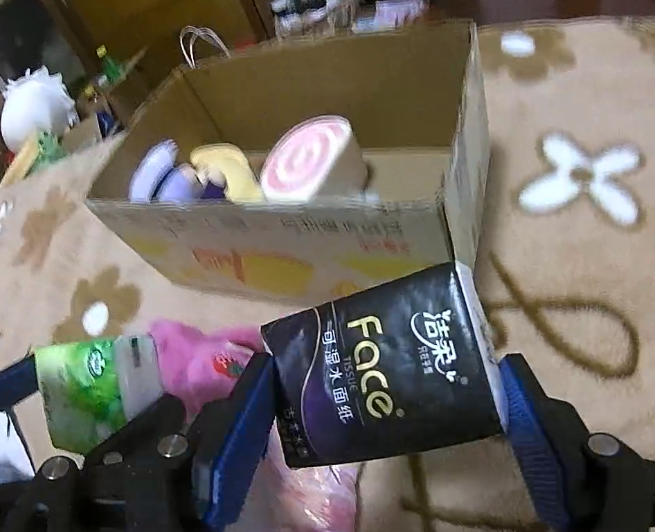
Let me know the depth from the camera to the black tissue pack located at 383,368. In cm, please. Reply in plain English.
10.5 cm.
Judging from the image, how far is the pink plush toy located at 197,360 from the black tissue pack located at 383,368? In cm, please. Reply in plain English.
They're about 16.6 cm apart.
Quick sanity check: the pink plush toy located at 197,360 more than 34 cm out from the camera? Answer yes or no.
No
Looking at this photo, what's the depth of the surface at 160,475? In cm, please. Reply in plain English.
About 6.9 cm.
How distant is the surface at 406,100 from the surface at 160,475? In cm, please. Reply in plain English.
It's about 27.5 cm.
